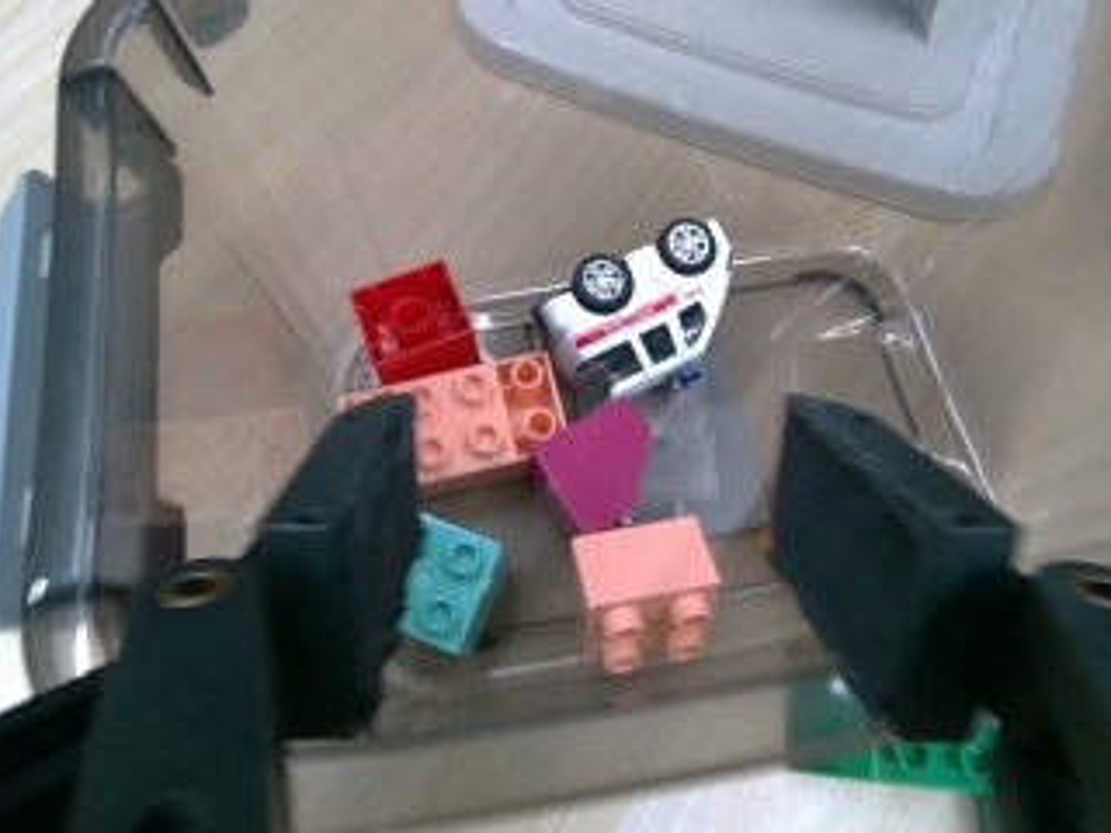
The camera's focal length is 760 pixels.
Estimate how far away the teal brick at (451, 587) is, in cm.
19.9
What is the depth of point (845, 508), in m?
0.09
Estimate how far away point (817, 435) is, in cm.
9.2
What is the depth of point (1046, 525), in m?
0.23
